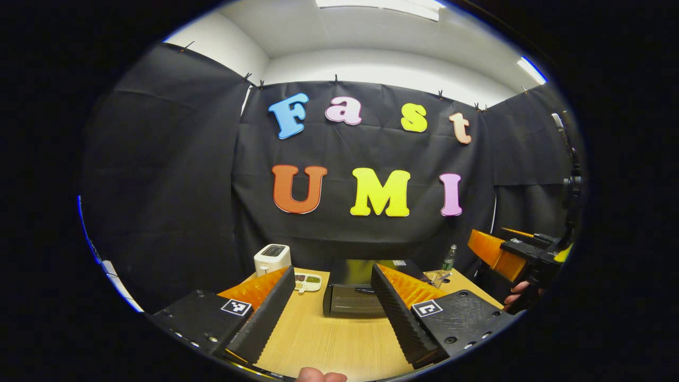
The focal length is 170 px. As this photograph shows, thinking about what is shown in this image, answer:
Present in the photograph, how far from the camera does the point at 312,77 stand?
3.064ft

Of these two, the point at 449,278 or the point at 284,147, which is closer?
the point at 449,278

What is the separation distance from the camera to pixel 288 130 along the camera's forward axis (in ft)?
2.908

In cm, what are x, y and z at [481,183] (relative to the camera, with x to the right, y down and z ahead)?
(87.4, -8.2, 76.2)

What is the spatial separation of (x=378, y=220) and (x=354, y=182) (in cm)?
25.9

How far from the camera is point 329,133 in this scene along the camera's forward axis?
0.898m

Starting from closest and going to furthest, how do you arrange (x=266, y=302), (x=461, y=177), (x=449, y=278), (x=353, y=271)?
(x=266, y=302) < (x=353, y=271) < (x=449, y=278) < (x=461, y=177)

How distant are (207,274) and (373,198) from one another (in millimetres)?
1027

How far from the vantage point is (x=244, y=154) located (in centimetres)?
82.0

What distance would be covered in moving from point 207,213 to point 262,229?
32.1cm

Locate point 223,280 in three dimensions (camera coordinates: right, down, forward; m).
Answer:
(-0.664, 0.558, 0.686)

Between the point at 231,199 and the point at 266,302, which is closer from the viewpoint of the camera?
the point at 266,302

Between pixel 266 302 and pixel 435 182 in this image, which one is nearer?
pixel 266 302

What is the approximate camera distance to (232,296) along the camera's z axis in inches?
2.87

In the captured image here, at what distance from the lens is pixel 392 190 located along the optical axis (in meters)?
0.856

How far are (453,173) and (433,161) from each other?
15.5cm

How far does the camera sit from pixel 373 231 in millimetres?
840

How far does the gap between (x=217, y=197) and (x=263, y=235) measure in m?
0.344

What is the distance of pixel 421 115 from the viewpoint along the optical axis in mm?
861

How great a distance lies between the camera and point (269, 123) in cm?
87.8

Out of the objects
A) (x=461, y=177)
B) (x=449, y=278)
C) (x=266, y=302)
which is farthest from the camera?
(x=461, y=177)

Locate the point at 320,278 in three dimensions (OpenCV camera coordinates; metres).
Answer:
(-0.083, 0.425, 0.671)

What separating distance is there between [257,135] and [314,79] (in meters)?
0.627
